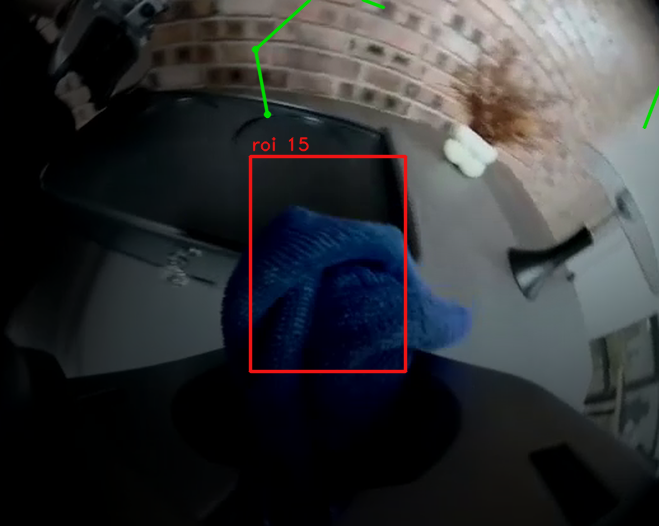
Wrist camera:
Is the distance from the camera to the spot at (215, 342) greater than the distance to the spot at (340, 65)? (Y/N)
N
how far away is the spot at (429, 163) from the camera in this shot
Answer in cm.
31.6
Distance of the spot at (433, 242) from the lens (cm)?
22.4
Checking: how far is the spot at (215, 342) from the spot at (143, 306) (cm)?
6.6
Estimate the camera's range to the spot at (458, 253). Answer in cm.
23.1
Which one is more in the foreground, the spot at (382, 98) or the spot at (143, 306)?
spot at (143, 306)
